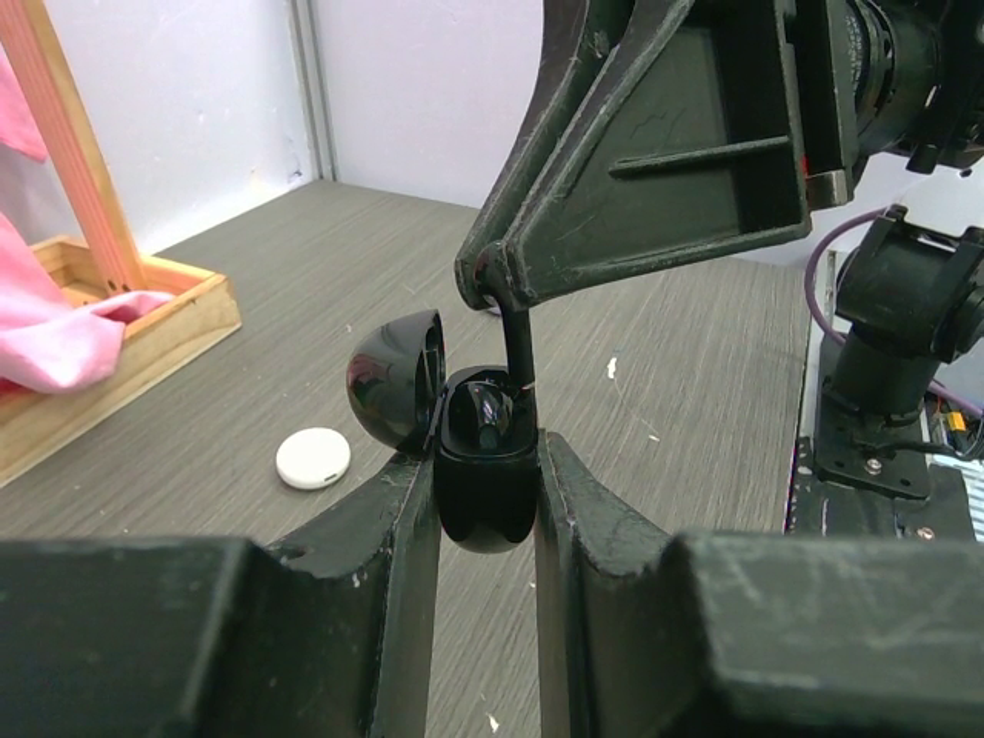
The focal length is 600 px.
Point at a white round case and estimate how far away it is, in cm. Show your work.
Position in the image: (315, 458)
Opposite edges: (275, 459), (349, 459)
Span in the image = 349 - 275 = 74 px
True span ≈ 4.9 cm
Depth = focal length * true span / span in the image = 600 * 4.9 / 74 = 39.7 cm
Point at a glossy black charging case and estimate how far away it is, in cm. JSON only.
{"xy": [488, 498], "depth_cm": 11.2}
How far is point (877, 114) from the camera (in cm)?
19.6
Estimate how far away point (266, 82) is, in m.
0.825
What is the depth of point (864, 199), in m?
0.670
